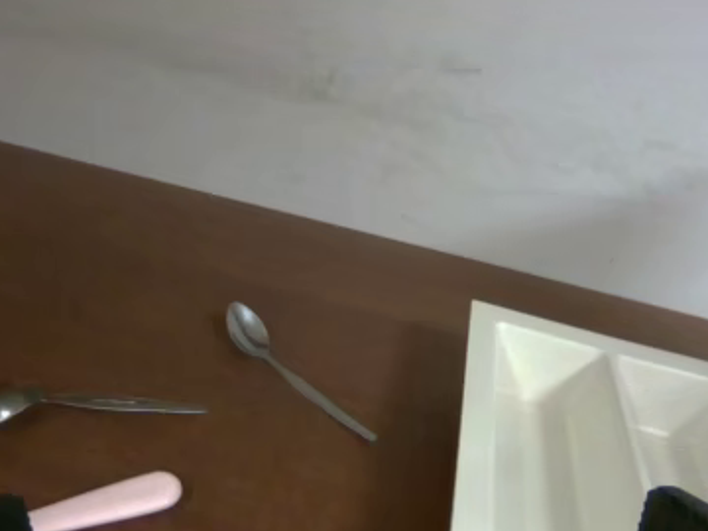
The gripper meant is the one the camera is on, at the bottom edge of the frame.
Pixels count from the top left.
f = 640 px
Q1. does the gripper need to shift right to line up with the slim silver utensil at column 248, row 333
Yes or no?
A1. no

Q2. Would moving the gripper 8.9 inches in its pointing direction leave it still before the slim silver utensil at column 248, row 333? Yes or no?
A2. yes

